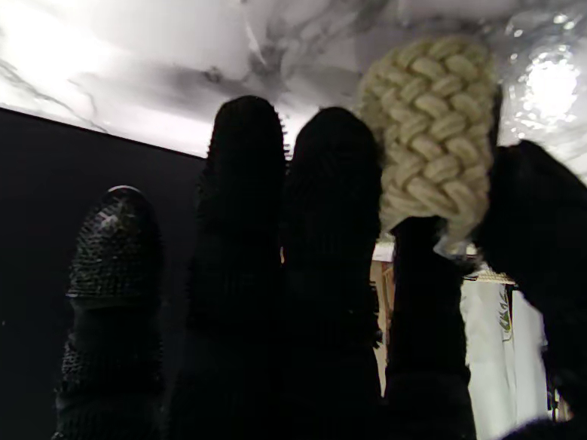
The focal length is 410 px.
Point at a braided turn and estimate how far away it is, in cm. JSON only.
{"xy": [427, 87], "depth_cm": 7.4}
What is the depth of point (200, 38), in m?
0.090
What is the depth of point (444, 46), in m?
0.075
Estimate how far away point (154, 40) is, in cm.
9.1
